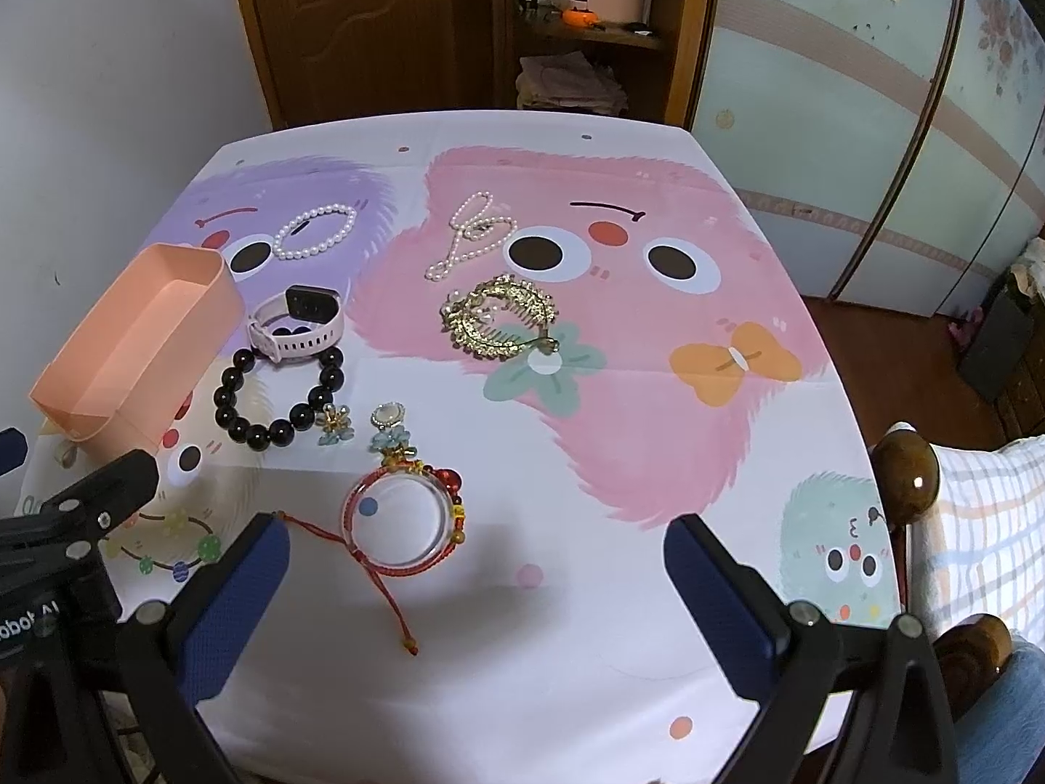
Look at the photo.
the gold hair clip at [466, 314] span across	7.6cm
Euclidean the pink-strapped smartwatch at [312, 308]–the gold hair clip at [466, 314]	10.6cm
the pink box camera depth	27.2cm
